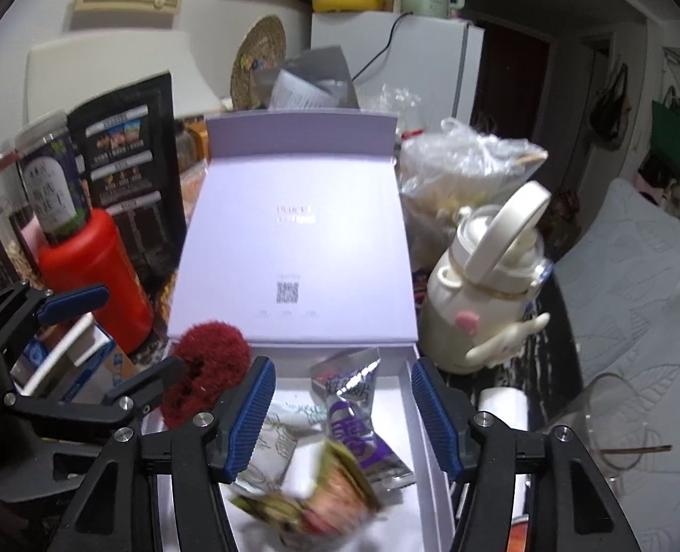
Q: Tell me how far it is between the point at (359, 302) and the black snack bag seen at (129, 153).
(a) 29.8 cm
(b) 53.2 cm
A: a
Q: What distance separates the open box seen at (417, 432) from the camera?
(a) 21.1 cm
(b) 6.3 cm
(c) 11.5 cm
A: a
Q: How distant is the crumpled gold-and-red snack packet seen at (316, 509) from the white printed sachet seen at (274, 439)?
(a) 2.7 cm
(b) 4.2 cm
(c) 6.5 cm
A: c
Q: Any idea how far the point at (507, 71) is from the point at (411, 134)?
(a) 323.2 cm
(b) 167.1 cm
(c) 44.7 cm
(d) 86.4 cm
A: a
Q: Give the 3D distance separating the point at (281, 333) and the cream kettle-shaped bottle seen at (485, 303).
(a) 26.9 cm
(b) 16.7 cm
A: b
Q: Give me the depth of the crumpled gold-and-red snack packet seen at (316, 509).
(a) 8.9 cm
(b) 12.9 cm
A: b
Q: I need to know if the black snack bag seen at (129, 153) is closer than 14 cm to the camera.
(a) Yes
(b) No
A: b
